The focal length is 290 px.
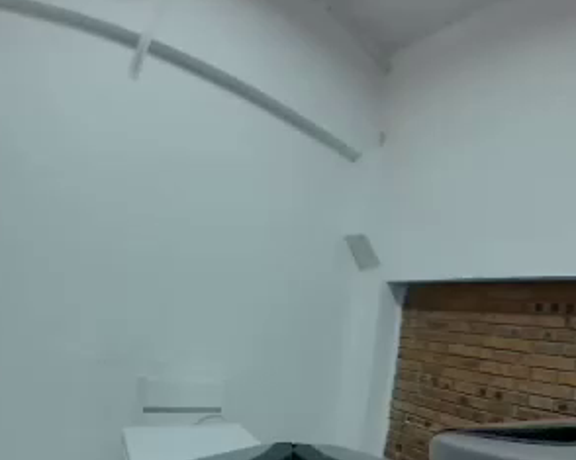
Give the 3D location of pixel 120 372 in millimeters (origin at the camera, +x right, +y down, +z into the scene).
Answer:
(-586, 468, 855)

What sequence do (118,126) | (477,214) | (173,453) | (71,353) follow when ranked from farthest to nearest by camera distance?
(477,214) → (118,126) → (71,353) → (173,453)

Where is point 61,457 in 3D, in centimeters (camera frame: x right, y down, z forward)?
(-78.2, 71.7, 65.6)

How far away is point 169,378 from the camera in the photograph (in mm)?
928

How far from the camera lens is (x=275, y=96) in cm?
141.9

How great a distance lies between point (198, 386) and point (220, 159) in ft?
3.023

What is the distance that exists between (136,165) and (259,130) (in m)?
0.594

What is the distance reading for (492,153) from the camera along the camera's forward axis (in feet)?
4.303

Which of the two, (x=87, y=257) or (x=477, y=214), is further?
(x=477, y=214)

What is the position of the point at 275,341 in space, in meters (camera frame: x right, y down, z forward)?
(-0.058, 0.493, 1.246)

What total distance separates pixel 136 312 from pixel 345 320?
1062 mm

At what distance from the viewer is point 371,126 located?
73.10 inches

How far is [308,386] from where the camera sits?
130.8cm

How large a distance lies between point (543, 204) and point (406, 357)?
3.351ft

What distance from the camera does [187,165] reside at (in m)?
1.156

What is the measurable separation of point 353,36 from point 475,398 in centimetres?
231.0

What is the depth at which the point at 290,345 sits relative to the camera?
1293 millimetres

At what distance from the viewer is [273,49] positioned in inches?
57.67

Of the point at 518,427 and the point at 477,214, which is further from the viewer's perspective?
the point at 477,214

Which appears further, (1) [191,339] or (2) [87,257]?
(1) [191,339]

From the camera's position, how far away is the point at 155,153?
1.090 metres

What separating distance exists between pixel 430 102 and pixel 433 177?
0.523m

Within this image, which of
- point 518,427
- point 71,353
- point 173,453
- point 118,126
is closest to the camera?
point 518,427
